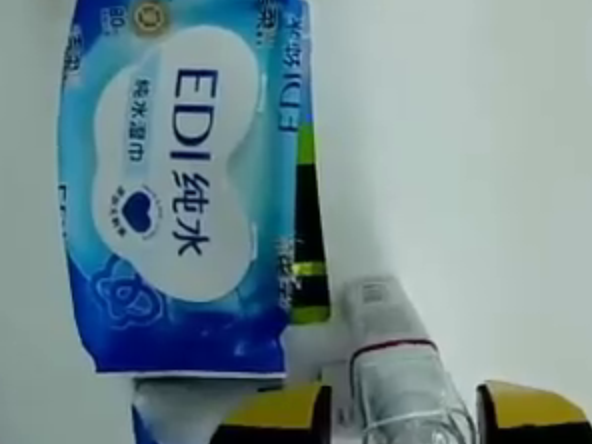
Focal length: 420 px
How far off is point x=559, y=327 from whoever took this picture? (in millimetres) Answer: Roughly 199 mm
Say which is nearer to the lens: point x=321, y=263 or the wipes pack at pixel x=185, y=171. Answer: The wipes pack at pixel x=185, y=171
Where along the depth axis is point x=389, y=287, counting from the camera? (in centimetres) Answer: Roughly 18.5 cm
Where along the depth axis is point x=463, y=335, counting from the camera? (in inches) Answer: Roughly 8.1 in
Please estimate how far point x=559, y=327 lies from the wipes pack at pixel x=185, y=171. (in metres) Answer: Roughly 0.210 m
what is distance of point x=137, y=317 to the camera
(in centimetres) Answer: Roughly 17.8 cm
